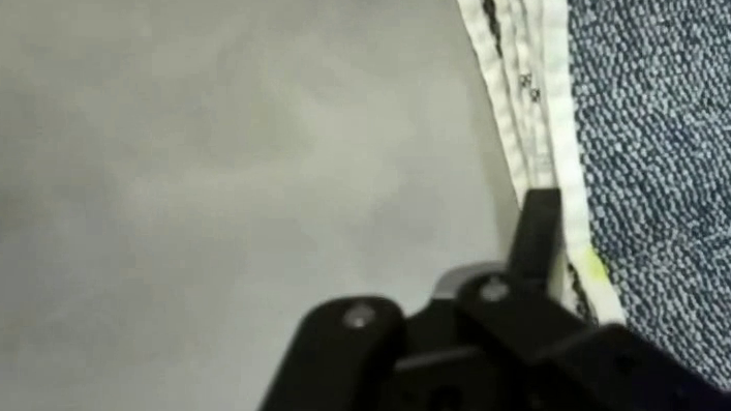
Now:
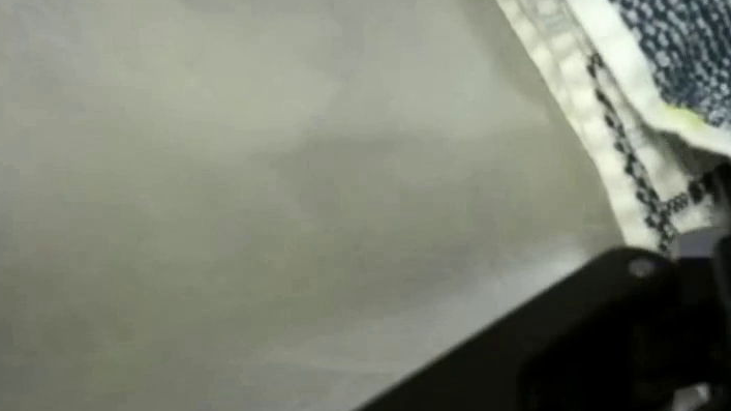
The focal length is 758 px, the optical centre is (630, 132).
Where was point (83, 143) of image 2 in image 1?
[206, 196]
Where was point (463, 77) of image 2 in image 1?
[490, 192]
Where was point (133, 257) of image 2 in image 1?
[218, 296]
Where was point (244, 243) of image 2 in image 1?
[303, 298]
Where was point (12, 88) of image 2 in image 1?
[167, 143]
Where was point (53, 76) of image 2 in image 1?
[200, 138]
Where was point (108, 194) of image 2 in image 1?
[213, 240]
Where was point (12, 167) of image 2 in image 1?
[147, 206]
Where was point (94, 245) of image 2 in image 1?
[191, 281]
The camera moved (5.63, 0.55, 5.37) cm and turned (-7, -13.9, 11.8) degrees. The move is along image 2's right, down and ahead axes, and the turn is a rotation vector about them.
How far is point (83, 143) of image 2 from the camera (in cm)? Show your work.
Same point in image 1: (206, 196)
Lens distortion: small
Without the rotation = (206, 196) rotated by (7, 13.9, -11.8) degrees = (434, 161)
Disparity in x = 434 - 83 = 351 px
Pixels from centre = 434 - 630 = -196 px
Depth = (focal length * move right - pixels from centre * move ahead) / disparity = (758 * 5.63 - (-196) * 5.37) / 351 = (4267.54 - (-1052.52)) / 351 = 5320.06 / 351 = 15.2 cm
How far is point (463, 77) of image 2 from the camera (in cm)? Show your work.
Same point in image 1: (490, 192)
Lens distortion: small
Without the rotation = (490, 192) rotated by (7, 13.9, -11.8) degrees = (680, 107)
Disparity in x = 680 - 463 = 217 px
Pixels from centre = 680 - 630 = 50 px
Depth = (focal length * move right - pixels from centre * move ahead) / disparity = (758 * 5.63 - 50 * 5.37) / 217 = (4267.54 - 268.5) / 217 = 3999.04 / 217 = 18.4 cm
